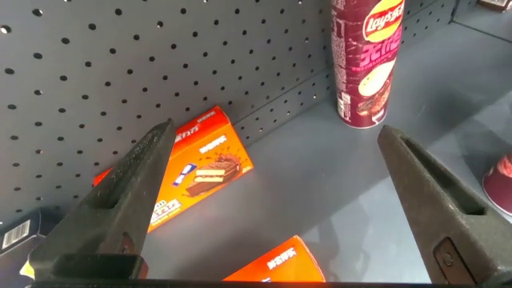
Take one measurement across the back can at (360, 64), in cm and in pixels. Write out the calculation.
Physical size ≈ 6.8 cm
Opposite edges: (334, 64), (394, 64)
Size in the image = 394 - 334 = 60 px
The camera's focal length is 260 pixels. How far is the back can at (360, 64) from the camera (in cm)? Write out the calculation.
Depth = focal length * physical size / size in the image = 260 * 6.8 / 60 = 29.5 cm
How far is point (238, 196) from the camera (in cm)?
36.2
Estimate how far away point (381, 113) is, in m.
0.357
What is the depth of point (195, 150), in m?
0.308
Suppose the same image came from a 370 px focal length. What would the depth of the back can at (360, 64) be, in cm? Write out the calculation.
Depth = focal length * physical size / size in the image = 370 * 6.8 / 60 = 41.9 cm
